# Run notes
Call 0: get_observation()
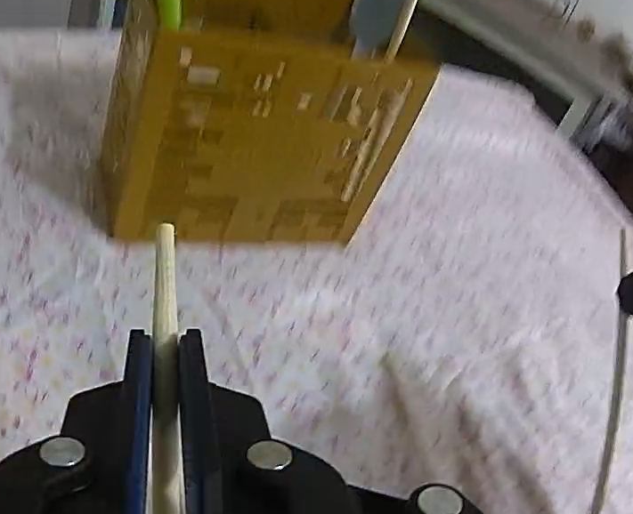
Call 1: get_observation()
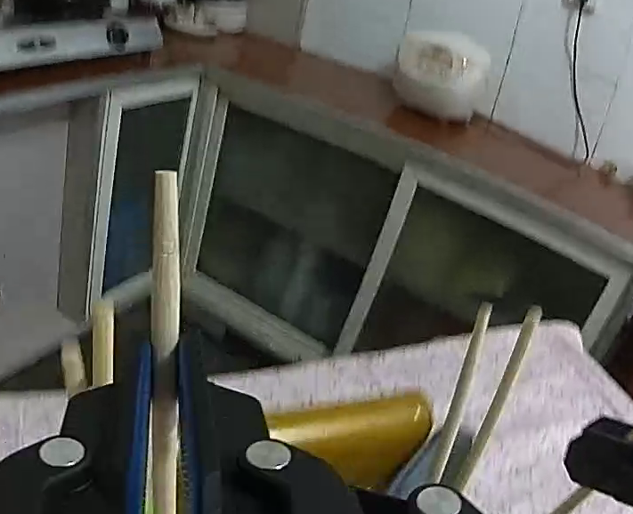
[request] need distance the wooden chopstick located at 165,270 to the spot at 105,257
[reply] The spot at 105,257 lies at a distance from the wooden chopstick located at 165,270 of about 119.5 centimeters.
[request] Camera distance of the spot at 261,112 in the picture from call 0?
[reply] The spot at 261,112 in the picture from call 0 sits 25.0 centimeters from the camera.
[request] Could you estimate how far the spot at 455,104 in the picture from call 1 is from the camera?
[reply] The camera's distance to the spot at 455,104 in the picture from call 1 comes out to 124.6 centimeters.
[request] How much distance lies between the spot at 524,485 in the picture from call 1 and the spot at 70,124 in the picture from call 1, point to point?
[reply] Going straight from the spot at 524,485 in the picture from call 1 to the spot at 70,124 in the picture from call 1 covers 100.5 centimeters.
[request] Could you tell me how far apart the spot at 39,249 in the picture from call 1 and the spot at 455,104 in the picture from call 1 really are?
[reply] In the real scene, the spot at 39,249 in the picture from call 1 and the spot at 455,104 in the picture from call 1 are separated by 101.1 centimeters, point to point.
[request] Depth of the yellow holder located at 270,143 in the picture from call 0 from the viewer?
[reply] The range from the camera to the yellow holder located at 270,143 in the picture from call 0 is 26.7 centimeters.
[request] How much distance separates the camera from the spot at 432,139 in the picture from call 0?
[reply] Looking through the camera, the spot at 432,139 in the picture from call 0 is about 49.8 centimeters away.
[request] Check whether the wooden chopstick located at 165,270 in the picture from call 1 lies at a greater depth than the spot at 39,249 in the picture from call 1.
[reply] No.
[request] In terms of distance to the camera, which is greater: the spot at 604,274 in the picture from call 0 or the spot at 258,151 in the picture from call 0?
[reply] Between the spot at 604,274 in the picture from call 0 and the spot at 258,151 in the picture from call 0, the more distant from the lens is the spot at 604,274 in the picture from call 0.
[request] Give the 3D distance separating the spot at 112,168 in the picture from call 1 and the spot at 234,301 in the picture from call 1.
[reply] Going straight from the spot at 112,168 in the picture from call 1 to the spot at 234,301 in the picture from call 1 covers 52.9 centimeters.
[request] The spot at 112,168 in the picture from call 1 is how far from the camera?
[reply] In camera coordinates, the spot at 112,168 in the picture from call 1 has a depth of 108.8 centimeters.
